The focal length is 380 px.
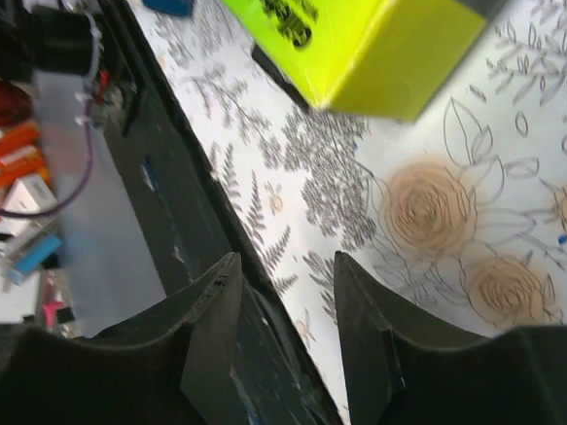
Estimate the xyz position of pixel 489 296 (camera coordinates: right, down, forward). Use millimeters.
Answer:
(76, 31, 138)

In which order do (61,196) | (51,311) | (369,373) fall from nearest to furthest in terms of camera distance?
1. (369,373)
2. (61,196)
3. (51,311)

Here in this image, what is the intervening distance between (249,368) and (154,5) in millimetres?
250

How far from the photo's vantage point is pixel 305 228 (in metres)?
0.206

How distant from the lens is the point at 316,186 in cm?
19.7

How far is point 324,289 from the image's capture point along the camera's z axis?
20.1 centimetres

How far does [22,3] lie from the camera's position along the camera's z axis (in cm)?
34.5

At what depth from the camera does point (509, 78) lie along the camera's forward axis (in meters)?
0.126

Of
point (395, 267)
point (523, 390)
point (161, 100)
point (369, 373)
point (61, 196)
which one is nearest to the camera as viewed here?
point (523, 390)

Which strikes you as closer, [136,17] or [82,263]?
[136,17]

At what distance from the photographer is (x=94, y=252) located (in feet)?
1.698

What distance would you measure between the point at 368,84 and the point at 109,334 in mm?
99

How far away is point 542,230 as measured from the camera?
0.405 feet

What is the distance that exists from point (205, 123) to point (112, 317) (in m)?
0.342

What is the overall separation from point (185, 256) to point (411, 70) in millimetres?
244

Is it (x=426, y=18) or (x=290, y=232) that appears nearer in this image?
(x=426, y=18)

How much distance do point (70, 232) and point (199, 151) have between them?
42.1cm

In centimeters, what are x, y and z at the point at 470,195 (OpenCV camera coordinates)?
(6.9, -0.6, 14.0)

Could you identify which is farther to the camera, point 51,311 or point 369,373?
point 51,311

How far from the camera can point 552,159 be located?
0.119 meters

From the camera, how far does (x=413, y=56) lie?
11.8 centimetres

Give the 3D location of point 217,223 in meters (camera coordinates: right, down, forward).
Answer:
(-0.048, 0.008, 0.282)

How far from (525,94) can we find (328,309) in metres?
0.131
